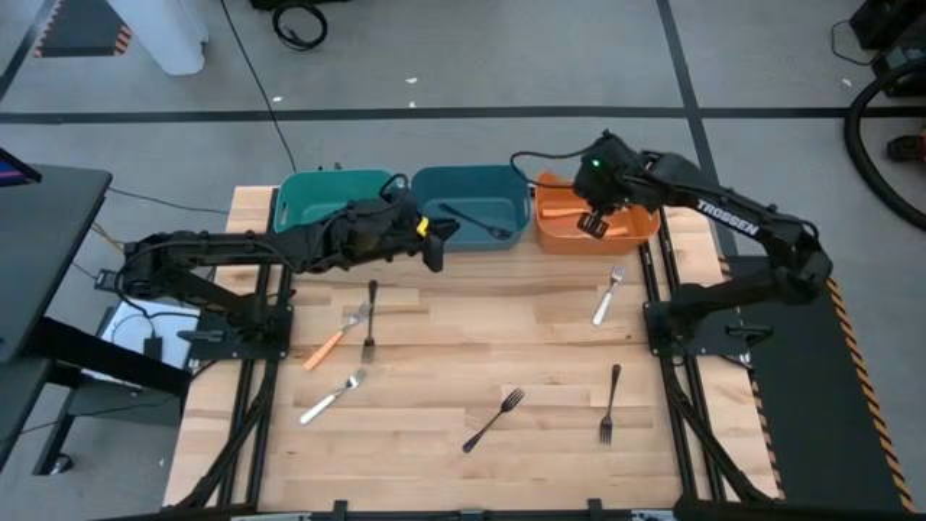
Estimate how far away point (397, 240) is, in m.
0.758
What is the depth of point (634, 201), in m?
0.781
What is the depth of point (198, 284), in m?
0.777
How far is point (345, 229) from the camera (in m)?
0.684
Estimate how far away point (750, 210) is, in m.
0.669
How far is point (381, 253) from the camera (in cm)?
75.6
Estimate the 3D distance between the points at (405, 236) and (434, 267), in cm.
7.6
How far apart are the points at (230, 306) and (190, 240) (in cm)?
21.9
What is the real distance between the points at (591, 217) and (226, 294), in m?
0.694
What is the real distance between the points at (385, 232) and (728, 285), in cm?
60.8
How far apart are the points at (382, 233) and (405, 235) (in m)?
0.039
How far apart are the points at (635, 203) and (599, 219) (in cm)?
11.1
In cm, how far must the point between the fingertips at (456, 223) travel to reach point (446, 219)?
2.0
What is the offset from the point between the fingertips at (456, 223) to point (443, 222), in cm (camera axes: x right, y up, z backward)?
-2.3, 0.2, 0.4
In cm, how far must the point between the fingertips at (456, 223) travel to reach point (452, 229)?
2.5
